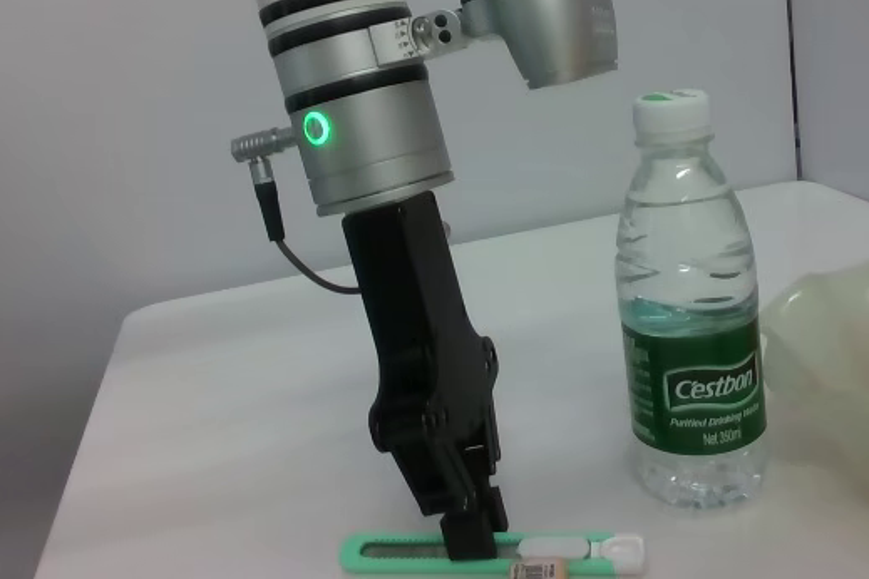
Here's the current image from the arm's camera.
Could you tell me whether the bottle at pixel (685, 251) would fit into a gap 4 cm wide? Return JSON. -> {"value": false}
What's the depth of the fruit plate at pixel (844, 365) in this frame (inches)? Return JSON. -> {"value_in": 20.4}
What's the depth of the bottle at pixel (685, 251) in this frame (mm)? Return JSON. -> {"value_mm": 418}
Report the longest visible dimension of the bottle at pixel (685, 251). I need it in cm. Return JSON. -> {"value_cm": 18.0}
